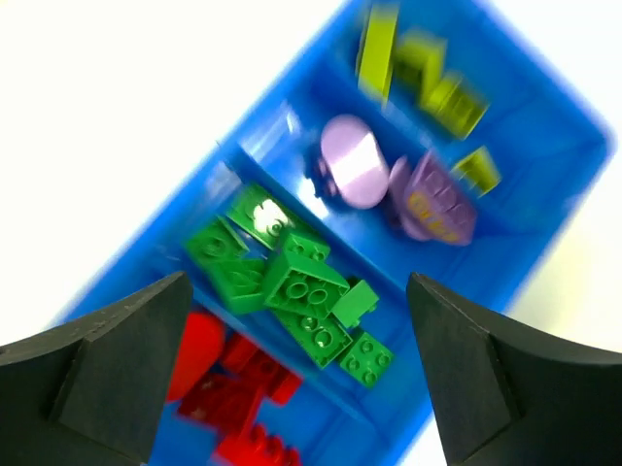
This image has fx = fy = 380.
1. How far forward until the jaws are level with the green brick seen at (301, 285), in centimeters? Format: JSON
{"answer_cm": 4.9}
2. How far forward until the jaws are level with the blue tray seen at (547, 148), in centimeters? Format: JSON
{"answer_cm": 15.7}
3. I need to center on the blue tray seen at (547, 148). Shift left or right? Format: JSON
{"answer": "right"}
